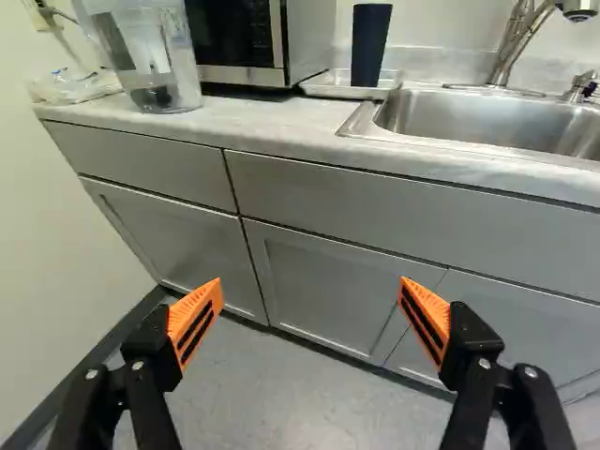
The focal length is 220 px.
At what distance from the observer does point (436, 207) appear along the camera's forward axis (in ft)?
1.126

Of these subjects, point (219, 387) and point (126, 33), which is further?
point (219, 387)

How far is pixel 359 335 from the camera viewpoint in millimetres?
719

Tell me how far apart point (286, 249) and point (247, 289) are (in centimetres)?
32.4

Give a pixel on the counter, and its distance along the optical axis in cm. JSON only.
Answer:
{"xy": [271, 121], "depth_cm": 42.4}

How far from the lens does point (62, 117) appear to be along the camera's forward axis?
0.559 m

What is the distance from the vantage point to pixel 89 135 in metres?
0.551

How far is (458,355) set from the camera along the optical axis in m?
0.109

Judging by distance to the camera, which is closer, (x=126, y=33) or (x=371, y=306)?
(x=126, y=33)

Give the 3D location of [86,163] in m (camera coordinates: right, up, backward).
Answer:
(-0.650, 0.204, -0.643)

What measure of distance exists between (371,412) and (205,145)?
99.4cm

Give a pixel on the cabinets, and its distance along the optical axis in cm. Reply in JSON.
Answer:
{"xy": [324, 281], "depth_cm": 58.8}

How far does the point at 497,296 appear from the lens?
16.38 inches

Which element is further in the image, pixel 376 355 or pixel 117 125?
pixel 376 355

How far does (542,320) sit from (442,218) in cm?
31.1

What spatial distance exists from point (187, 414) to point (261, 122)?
1014 millimetres

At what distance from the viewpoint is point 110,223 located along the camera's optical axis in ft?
2.840

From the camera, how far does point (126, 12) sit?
363 mm

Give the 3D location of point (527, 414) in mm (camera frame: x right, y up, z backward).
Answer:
(88, -73, -85)
